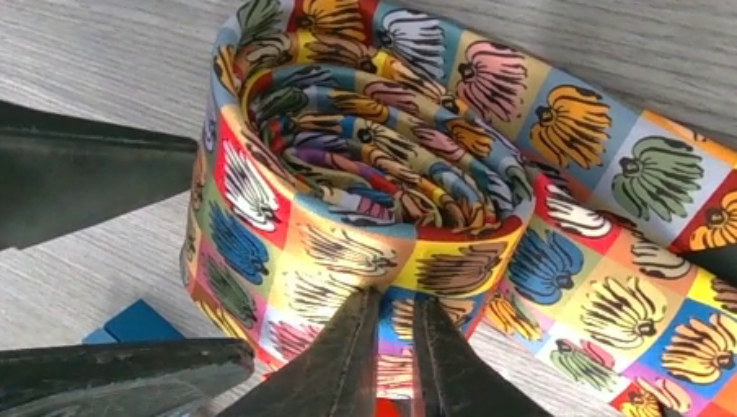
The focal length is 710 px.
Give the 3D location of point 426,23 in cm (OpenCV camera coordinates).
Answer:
(1.4, -4.3, 16.4)

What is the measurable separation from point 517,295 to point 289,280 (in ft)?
0.192

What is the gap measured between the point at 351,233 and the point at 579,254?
56mm

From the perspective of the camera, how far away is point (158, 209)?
0.255 meters

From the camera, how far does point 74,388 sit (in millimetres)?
135

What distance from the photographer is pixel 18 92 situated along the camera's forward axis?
0.879 feet

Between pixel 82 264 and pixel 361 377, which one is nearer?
pixel 361 377

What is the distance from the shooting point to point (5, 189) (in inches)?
6.88

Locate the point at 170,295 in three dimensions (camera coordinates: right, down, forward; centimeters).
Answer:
(-7.6, 3.4, 27.6)

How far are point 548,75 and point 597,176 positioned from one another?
2.5 centimetres

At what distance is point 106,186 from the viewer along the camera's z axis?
0.600ft

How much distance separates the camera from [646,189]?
15.0cm

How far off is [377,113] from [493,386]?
3.47 inches

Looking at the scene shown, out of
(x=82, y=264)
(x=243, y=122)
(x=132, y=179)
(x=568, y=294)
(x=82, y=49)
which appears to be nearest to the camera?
(x=243, y=122)

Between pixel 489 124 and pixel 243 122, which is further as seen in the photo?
pixel 489 124

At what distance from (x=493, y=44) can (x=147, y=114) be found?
4.98 inches

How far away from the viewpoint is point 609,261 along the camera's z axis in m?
0.154

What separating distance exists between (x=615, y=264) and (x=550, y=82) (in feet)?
0.140

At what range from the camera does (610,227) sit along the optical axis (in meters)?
0.151

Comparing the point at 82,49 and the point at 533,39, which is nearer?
the point at 533,39

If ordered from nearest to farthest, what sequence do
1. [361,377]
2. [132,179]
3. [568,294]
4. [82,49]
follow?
[361,377] < [568,294] < [132,179] < [82,49]

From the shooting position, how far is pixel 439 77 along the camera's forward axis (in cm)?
16.8

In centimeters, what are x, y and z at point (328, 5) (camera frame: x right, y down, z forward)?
(-0.9, -4.7, 16.5)
